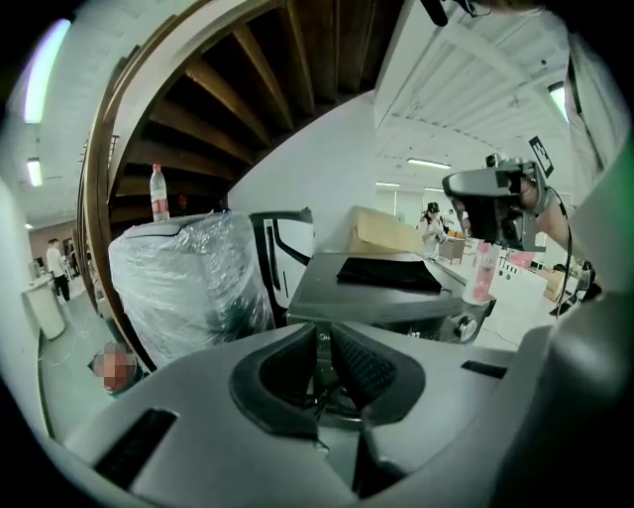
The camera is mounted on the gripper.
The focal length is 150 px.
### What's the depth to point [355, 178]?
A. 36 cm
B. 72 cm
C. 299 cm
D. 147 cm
D. 147 cm

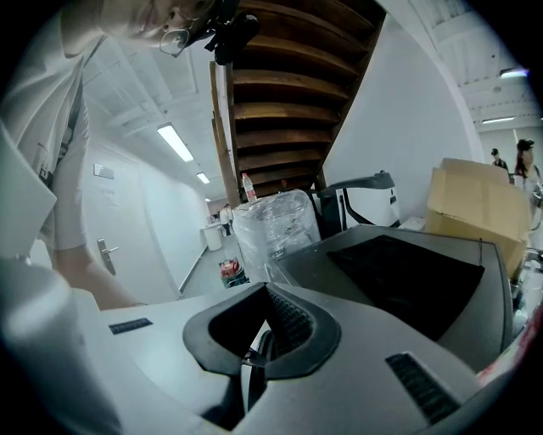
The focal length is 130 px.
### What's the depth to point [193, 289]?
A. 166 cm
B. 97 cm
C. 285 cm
A. 166 cm

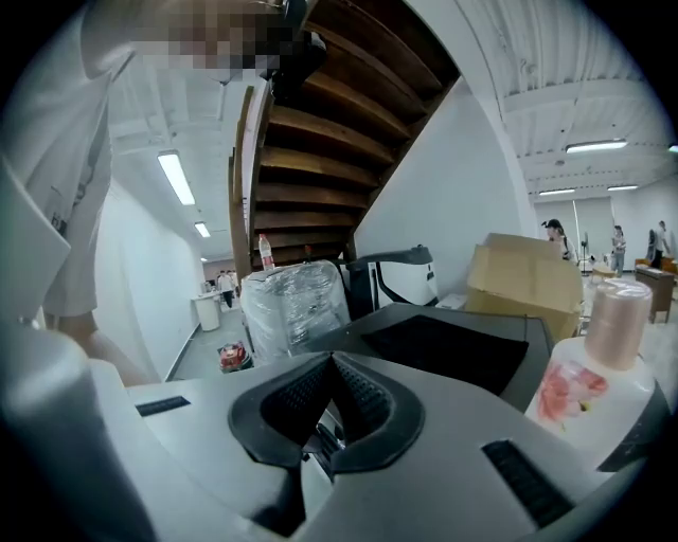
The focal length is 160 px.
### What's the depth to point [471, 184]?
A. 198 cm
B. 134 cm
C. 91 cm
C. 91 cm

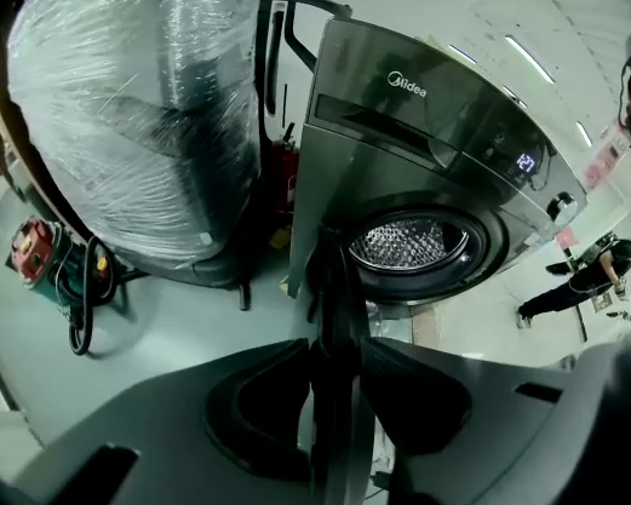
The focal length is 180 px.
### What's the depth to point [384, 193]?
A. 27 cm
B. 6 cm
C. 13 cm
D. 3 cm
A. 27 cm

